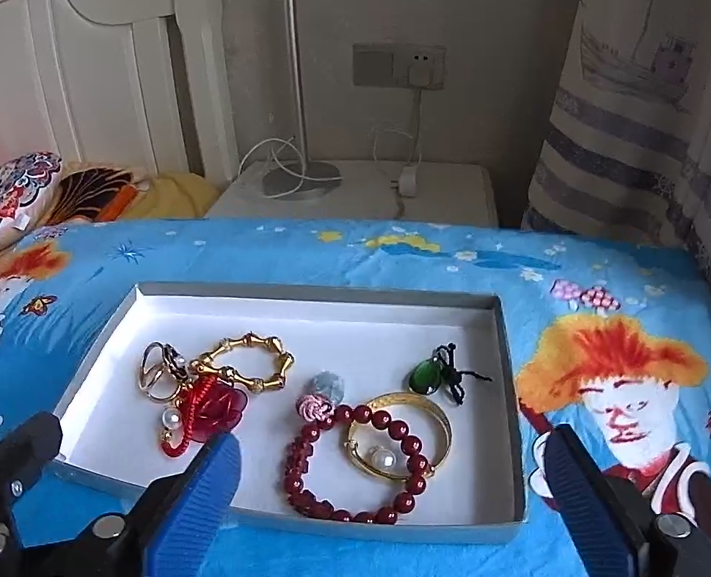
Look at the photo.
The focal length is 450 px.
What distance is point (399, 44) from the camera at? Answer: About 78.5 centimetres
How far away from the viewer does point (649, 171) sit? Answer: About 50.8 centimetres
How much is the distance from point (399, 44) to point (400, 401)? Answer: About 74.6 centimetres
